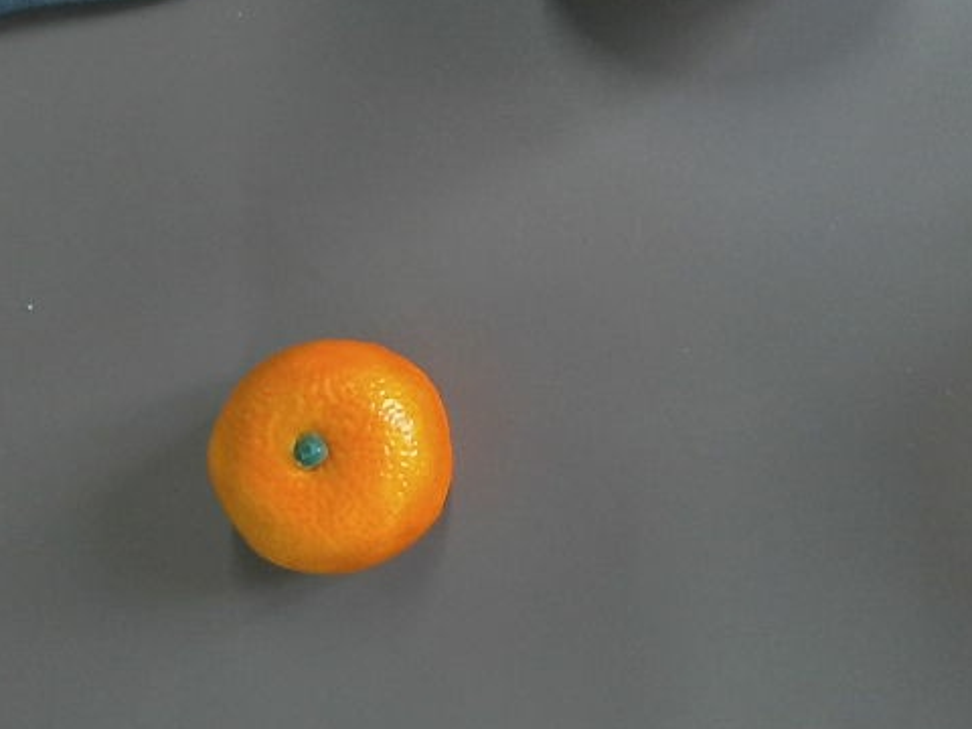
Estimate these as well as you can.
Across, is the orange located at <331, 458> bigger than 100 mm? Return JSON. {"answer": false}
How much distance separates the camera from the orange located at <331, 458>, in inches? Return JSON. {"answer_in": 10.5}
